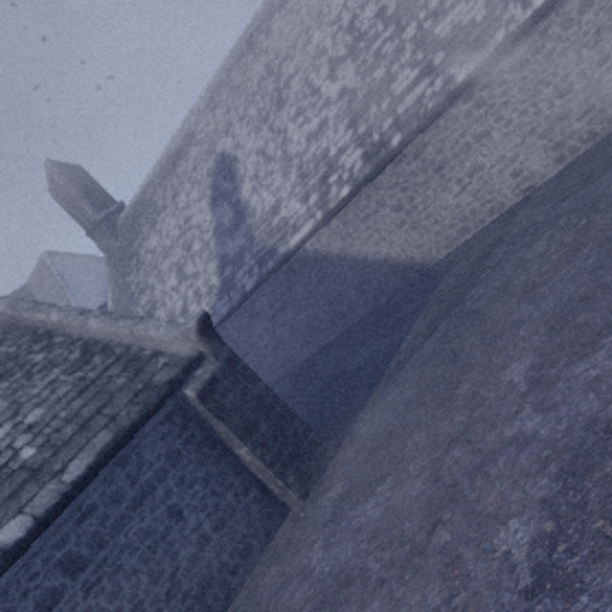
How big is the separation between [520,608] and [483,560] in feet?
2.94

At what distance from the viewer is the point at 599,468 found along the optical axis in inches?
227

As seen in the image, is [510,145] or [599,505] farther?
[510,145]

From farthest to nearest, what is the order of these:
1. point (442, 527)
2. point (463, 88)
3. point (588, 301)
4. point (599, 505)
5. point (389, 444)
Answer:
point (463, 88) → point (389, 444) → point (588, 301) → point (442, 527) → point (599, 505)

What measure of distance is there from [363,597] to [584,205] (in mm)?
8517

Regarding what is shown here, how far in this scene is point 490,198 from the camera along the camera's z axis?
17.6m

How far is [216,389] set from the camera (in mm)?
11065

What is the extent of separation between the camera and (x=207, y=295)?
24.7 m

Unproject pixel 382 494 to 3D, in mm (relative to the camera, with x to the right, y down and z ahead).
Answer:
(987, 2478, 8816)

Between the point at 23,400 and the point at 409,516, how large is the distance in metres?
6.52

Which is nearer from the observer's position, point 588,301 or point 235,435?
point 588,301

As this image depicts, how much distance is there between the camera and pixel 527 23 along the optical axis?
15228 millimetres

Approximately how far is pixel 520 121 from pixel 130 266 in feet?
63.0

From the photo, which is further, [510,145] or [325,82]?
[325,82]

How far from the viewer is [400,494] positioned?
840cm

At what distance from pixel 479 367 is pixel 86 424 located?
19.0 ft

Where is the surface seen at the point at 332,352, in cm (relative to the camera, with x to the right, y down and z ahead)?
(74, 146, 2028)

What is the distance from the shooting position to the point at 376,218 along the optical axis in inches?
758

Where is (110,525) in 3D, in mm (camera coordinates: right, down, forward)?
(-2709, 3065, 9304)

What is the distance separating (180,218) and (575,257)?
1899 cm

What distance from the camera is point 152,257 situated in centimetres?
2908

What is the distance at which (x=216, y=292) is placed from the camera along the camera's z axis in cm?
2418

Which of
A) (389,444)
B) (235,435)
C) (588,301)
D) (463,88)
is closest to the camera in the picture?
(588,301)
